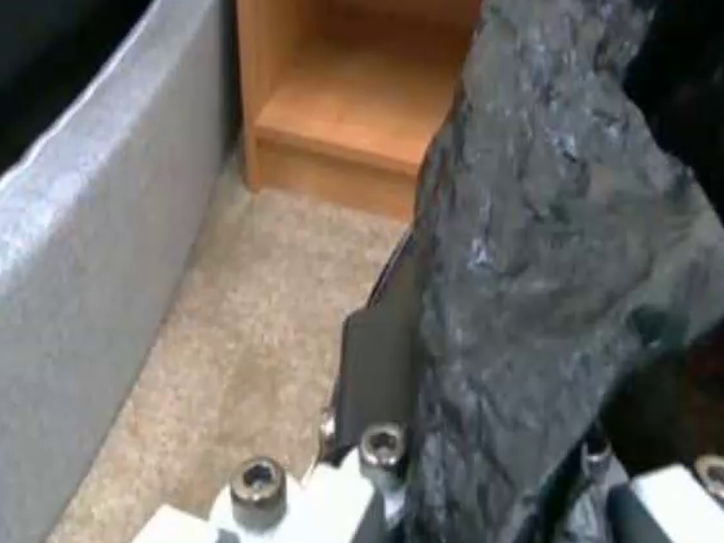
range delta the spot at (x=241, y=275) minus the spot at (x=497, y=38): 20.8 in.
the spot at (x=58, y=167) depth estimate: 17.8 in.
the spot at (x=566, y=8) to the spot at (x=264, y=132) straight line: 23.9 in.
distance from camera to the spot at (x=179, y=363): 23.2 in.
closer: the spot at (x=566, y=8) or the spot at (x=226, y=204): The spot at (x=566, y=8).
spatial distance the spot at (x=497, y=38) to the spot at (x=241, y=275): 21.7 in.
